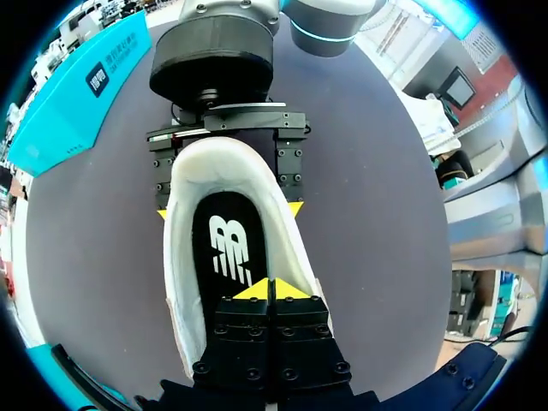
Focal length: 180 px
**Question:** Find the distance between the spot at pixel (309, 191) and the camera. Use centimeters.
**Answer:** About 20.4 cm.

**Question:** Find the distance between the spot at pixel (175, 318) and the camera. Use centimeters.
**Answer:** About 8.2 cm.

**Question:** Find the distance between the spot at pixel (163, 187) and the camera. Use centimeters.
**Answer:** About 13.1 cm.

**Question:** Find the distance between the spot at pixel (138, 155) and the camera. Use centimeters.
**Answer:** About 18.1 cm.

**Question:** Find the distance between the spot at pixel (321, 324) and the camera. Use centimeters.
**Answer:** About 6.9 cm.

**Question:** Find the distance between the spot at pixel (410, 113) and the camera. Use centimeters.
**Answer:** About 87.1 cm.

